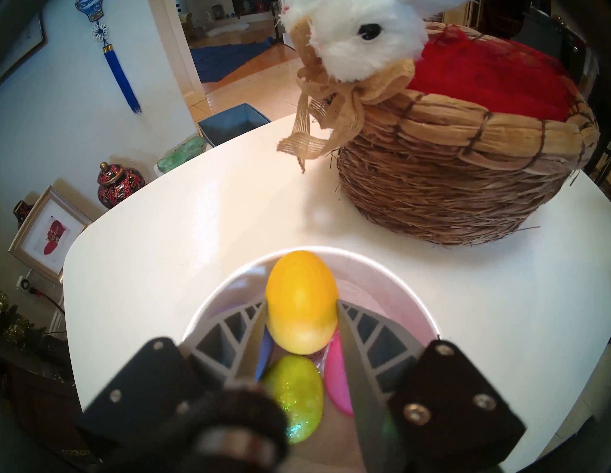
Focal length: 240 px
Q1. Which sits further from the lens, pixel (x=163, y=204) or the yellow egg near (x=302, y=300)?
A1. Pixel (x=163, y=204)

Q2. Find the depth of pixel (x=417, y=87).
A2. 15.3 cm

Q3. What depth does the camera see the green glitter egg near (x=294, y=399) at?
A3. 10.1 cm

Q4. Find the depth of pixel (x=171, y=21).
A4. 163.7 cm

